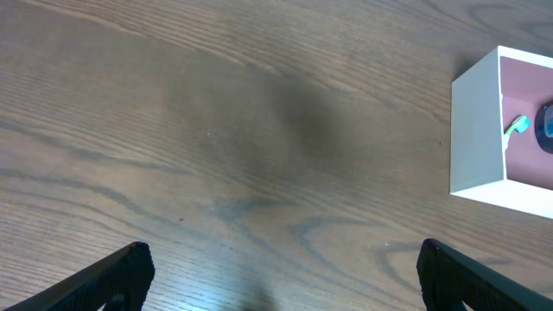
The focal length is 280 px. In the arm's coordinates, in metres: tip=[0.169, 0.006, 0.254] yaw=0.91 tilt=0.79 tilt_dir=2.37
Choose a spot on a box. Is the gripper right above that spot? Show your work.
Box: at (499, 168)
Spot straight below the gripper: (253, 251)
Offset right in the image ≈ 0.276 m
Offset up in the image ≈ 0.093 m
Image right, in the arm's axes = (cos(yaw), sin(yaw)) = (cos(0.91), sin(0.91)) = (0.614, 0.790)
Image up, in the arm's axes = (-sin(yaw), cos(yaw)) = (-0.790, 0.614)
Move = offset right · image right + offset up · image up = 0.276 · (0.614, 0.790) + 0.093 · (-0.790, 0.614) = (0.096, 0.275) m
Goal = tip + move = (0.169, 0.006) + (0.096, 0.275) = (0.265, 0.281) m
Distance to move = √(0.096² + 0.275²) = 0.291 m
Lined up (within 0.02 m)? 0.291 ≥ 0.02, so no
